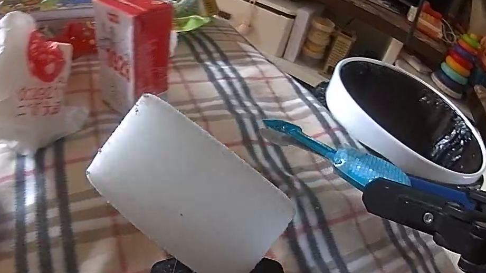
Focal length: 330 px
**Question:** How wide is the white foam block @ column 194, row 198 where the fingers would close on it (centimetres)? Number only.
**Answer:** 2.8

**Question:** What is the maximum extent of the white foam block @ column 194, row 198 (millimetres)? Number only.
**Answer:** 47

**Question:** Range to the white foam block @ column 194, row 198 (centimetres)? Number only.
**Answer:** 7.6

